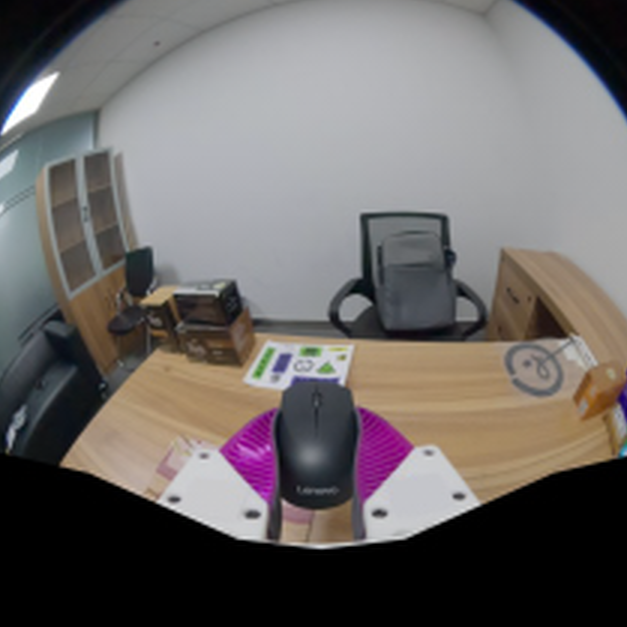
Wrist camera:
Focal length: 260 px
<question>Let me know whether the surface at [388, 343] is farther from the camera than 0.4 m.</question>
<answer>yes</answer>
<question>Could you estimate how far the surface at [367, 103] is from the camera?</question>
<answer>roughly 111.1 cm</answer>
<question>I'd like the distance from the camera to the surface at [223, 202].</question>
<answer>roughly 162.1 cm</answer>
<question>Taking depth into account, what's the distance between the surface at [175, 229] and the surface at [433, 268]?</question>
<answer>roughly 183.7 cm</answer>
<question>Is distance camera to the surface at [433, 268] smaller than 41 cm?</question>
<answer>no</answer>
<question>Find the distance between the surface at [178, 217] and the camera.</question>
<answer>roughly 173.2 cm</answer>
